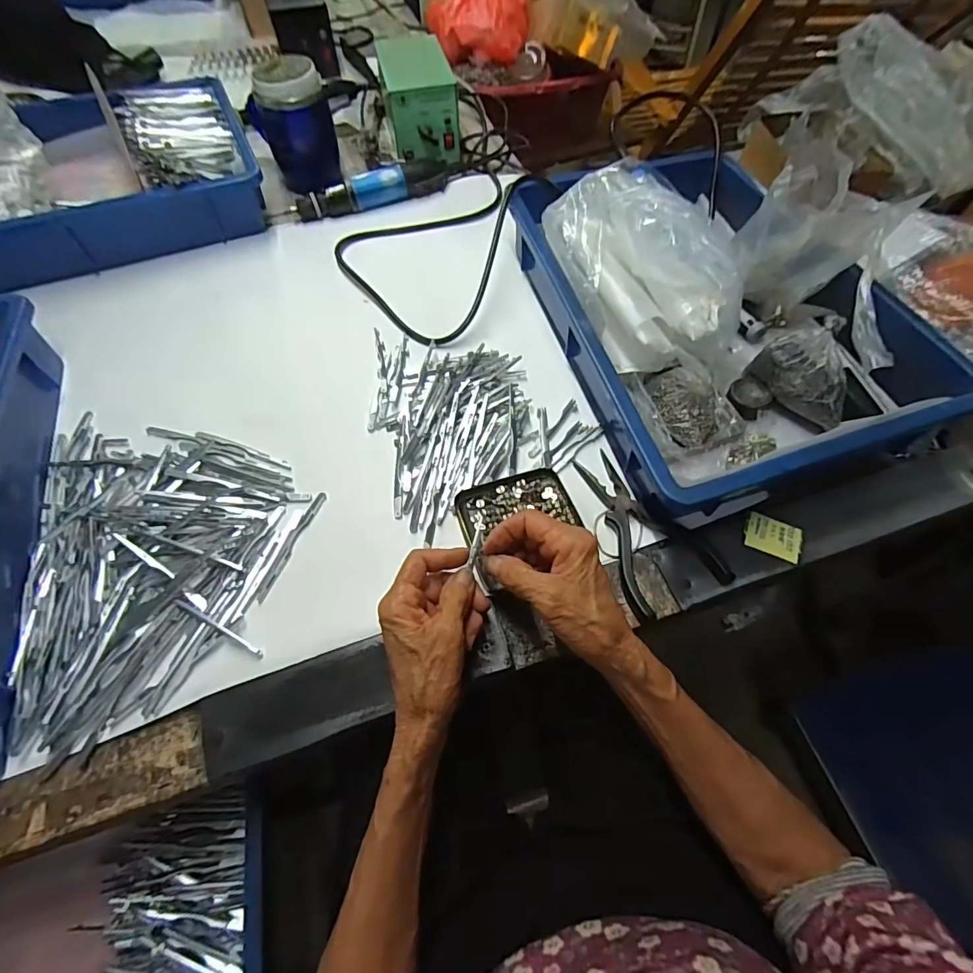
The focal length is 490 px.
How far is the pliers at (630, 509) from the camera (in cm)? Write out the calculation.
Edges: (573, 461), (650, 622)
True size across the line of sight ≈ 15.1 cm
Size in the image = sqrt((650 - 573)^2 + (622 - 461)^2) = 178 px
Distance from the camera = focal length * true size / size in the image = 490 * 15.1 / 178 = 41.6 cm
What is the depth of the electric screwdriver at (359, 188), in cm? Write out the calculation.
Edges: (267, 218), (449, 169)
True size across the line of sight ≈ 24.3 cm
Size in the image = sqrt((449 - 267)^2 + (218 - 169)^2) = 188 px
Distance from the camera = focal length * true size / size in the image = 490 * 24.3 / 188 = 63.3 cm
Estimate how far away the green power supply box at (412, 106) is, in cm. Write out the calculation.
Edges: (411, 33), (429, 160)
True size across the line of sight ≈ 17.7 cm
Size in the image = sqrt((429 - 411)^2 + (160 - 33)^2) = 128 px
Distance from the camera = focal length * true size / size in the image = 490 * 17.7 / 128 = 67.8 cm
